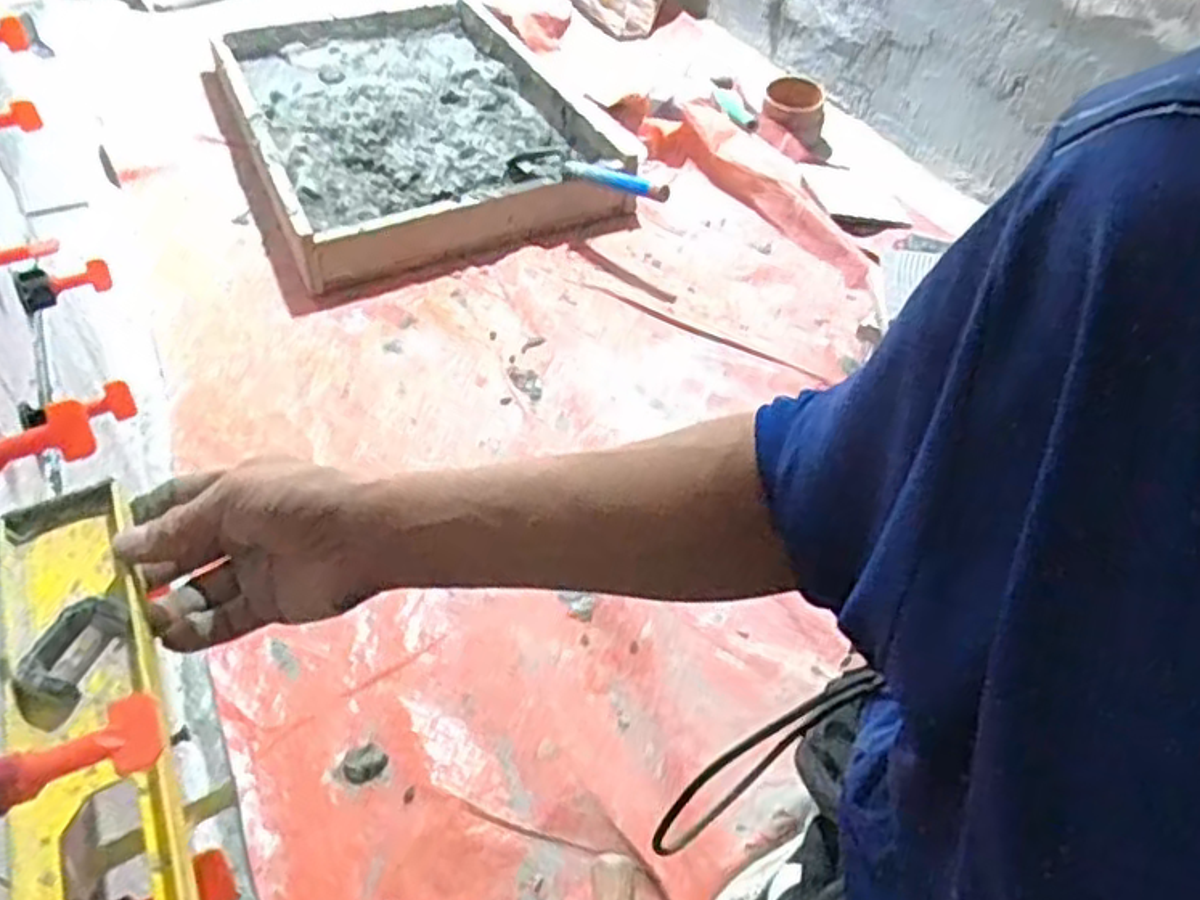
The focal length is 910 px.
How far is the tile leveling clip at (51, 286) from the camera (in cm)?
67.8
